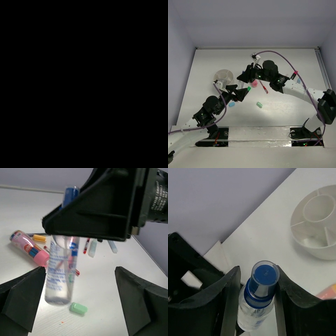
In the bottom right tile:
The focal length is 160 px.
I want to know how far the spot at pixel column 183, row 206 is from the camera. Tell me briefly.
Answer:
Around 552 mm.
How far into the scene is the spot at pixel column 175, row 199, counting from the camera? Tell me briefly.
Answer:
529 mm from the camera.
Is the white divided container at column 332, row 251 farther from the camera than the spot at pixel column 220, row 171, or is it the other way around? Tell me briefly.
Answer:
The spot at pixel column 220, row 171, by depth.
